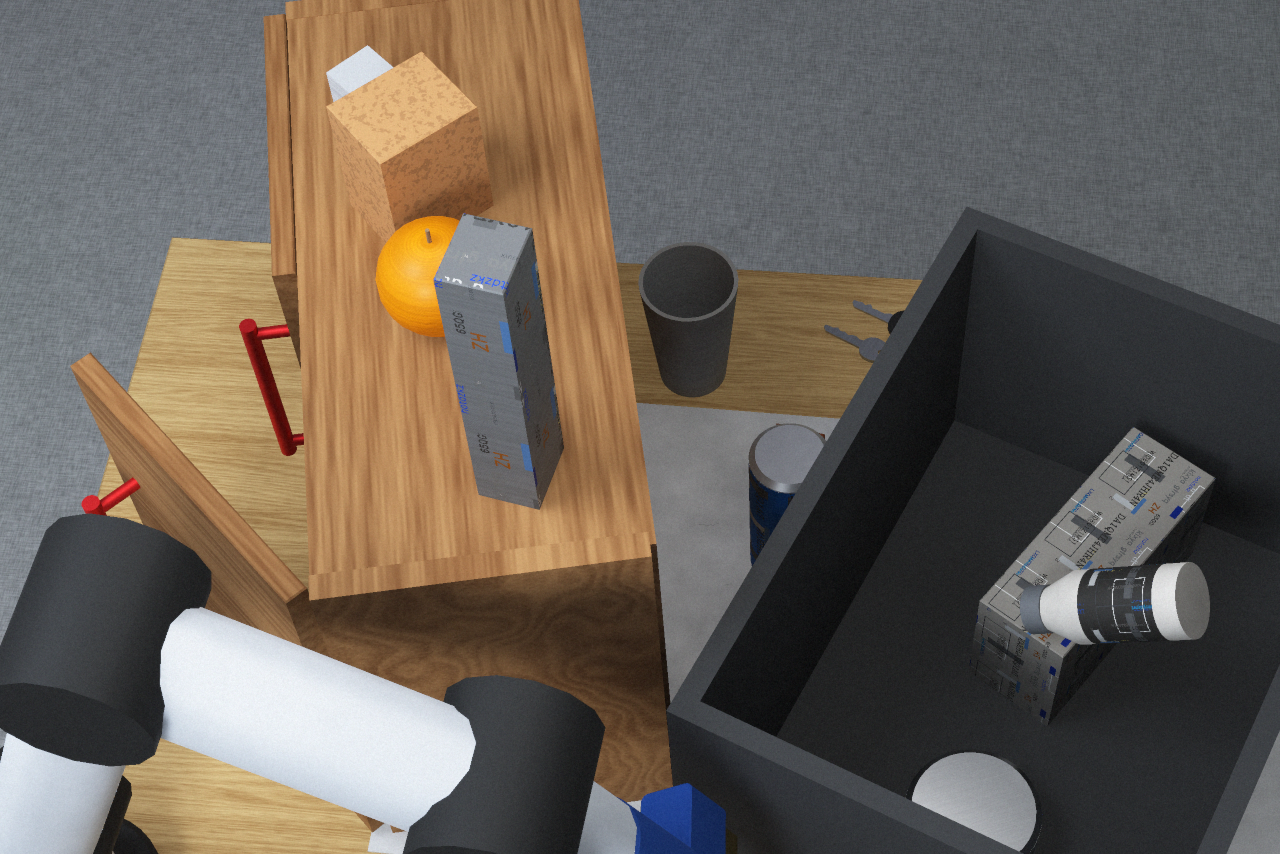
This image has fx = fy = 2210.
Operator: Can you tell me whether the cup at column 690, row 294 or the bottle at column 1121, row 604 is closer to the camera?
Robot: The bottle.
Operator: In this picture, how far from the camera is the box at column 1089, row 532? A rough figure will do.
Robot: 1.4 m.
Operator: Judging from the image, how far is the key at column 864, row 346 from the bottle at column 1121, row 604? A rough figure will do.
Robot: 0.4 m.
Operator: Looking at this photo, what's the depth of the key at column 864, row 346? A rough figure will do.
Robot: 1.6 m.
